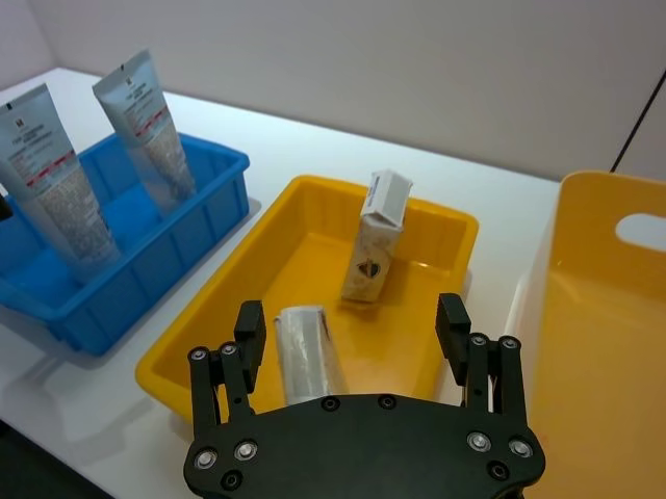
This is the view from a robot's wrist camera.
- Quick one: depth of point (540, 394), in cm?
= 32.0
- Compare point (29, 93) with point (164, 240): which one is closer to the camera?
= point (29, 93)
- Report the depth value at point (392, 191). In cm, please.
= 32.0
